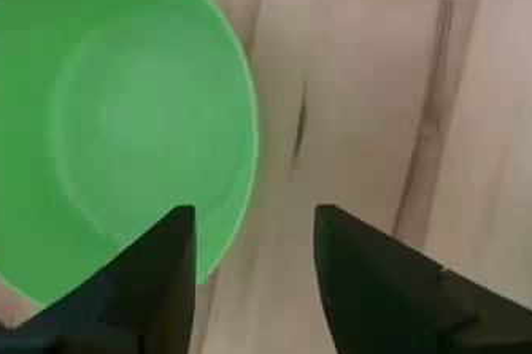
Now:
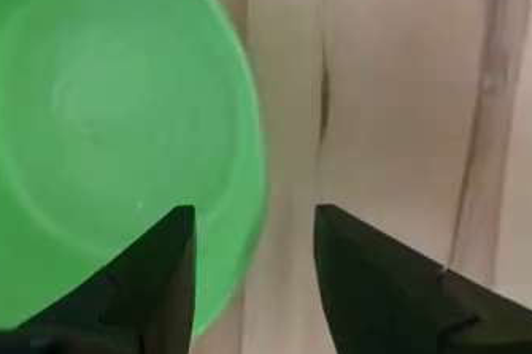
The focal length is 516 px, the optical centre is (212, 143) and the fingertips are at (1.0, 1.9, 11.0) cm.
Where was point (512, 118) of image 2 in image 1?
[441, 159]
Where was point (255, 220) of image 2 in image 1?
[243, 219]
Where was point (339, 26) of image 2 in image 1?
[319, 72]
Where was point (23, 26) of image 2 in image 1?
[86, 53]
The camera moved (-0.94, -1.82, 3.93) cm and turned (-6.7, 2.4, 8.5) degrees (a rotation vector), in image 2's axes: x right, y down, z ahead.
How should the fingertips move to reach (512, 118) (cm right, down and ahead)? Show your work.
Match in image 1: (441, 159)
Lens distortion: small
Corrected for the turn = (441, 159) rotated by (6.7, -2.4, -8.5) degrees = (413, 67)
Parallax in x = 413 - 512 = -99 px
Pixels from centre = 413 - 212 = 201 px
Depth = (focal length * move right - pixels from centre * move ahead) / parallax = (516 * (-0.94) - 201 * 3.93) / (-99) = (-485.04 - 789.93) / (-99) = -1274.97 / (-99) = 12.9 cm
Right of the camera = (x - centre x) * depth / focal length = (512 - 212) * 12.9 / 516 = 7.5 cm
Down from the camera = (y - centre y) * depth / focal length = (118 - 143) * 12.9 / 516 = -0.6 cm
From the fingertips = (right, down, depth) - fingertips = (7.5, -0.6, 12.9) - (1.0, 1.9, 11.0) = (6.5, -2.5, 1.9) cm
If I closed now, would that point be between the fingertips? no
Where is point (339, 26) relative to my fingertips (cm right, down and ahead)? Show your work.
Match in image 1: (319, 72)
Lens distortion: small
Corrected for the turn = (319, 72) rotated by (6.7, -2.4, -8.5) degrees = (283, -4)
Parallax in x = 283 - 339 = -56 px
Pixels from centre = 283 - 212 = 71 px
Depth = (focal length * move right - pixels from centre * move ahead) / parallax = (516 * (-0.94) - 71 * 3.93) / (-56) = (-485.04 - 279.03) / (-56) = -764.07 / (-56) = 13.6 cm
Right of the camera = (x - centre x) * depth / focal length = (339 - 212) * 13.6 / 516 = 3.3 cm
Down from the camera = (y - centre y) * depth / focal length = (26 - 143) * 13.6 / 516 = -3.1 cm
From the fingertips = (right, down, depth) - fingertips = (3.3, -3.1, 13.6) - (1.0, 1.9, 11.0) = (2.3, -5.0, 2.6) cm
If I closed now, would that point be between the fingertips? no
